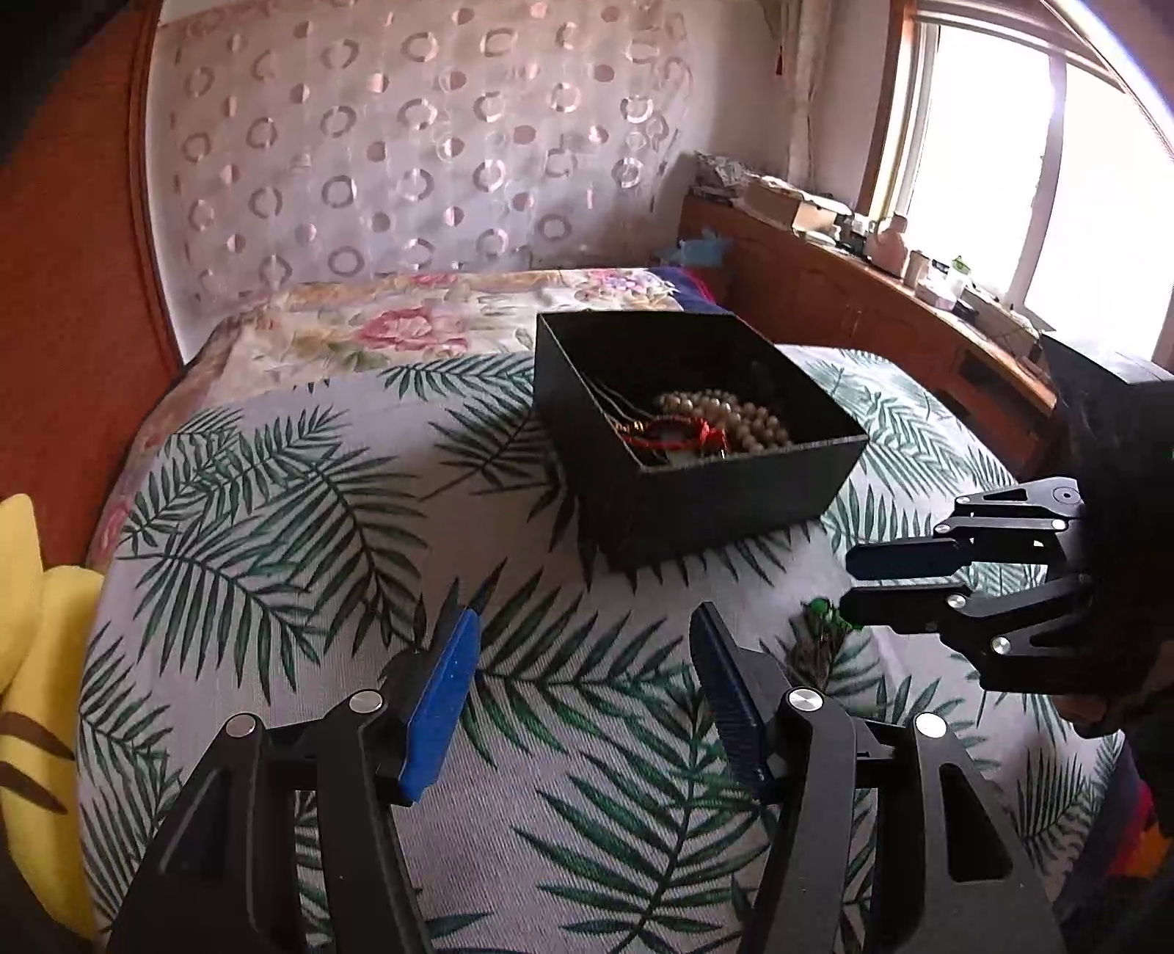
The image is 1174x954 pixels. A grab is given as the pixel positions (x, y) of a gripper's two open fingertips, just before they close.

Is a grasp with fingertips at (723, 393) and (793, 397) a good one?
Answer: Yes

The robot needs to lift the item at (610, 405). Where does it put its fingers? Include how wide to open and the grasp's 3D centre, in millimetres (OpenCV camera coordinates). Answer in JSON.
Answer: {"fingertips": [[526, 473], [632, 441]], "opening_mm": 52, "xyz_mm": [-2, -18, 189]}

